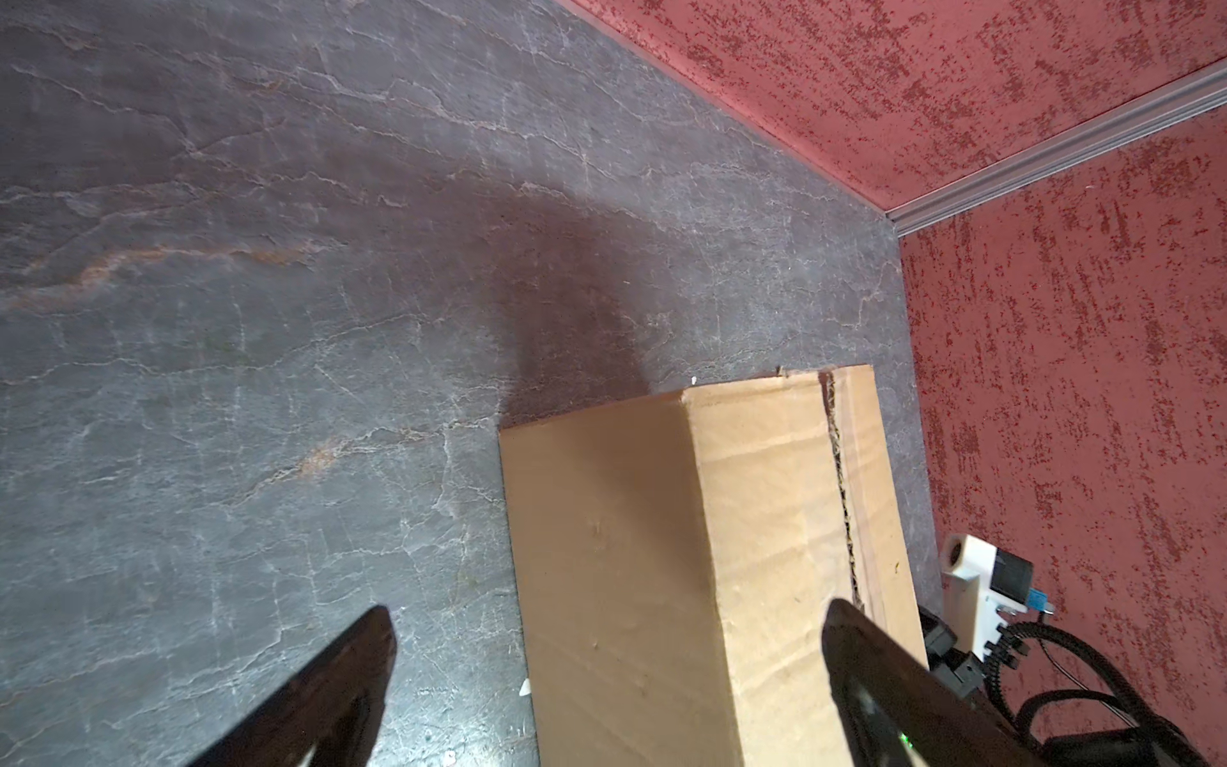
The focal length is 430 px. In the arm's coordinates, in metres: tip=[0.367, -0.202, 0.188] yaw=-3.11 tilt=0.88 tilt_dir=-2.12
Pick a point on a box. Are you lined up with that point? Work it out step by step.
Box: at (696, 528)
Going straight down, the gripper lands at: (424, 546)
Error right in the image ≈ 0.048 m
Error up in the image ≈ 0.017 m
Image right, in the arm's axes = (cos(yaw), sin(yaw)) = (cos(-3.11), sin(-3.11)) = (-1.000, -0.032)
Image up, in the arm's axes = (-sin(yaw), cos(yaw)) = (0.032, -1.000)
Move = error right × image right + error up × image up = 0.048 × (-1.000, -0.032) + 0.017 × (0.032, -1.000) = (-0.047, -0.019) m
Goal = tip + move = (0.367, -0.202) + (-0.047, -0.019) = (0.320, -0.221) m
Length of the move = √((-0.047)² + (-0.019)²) = 0.051 m
Lined up (within 0.02 m)? 0.051 ≥ 0.02, so no
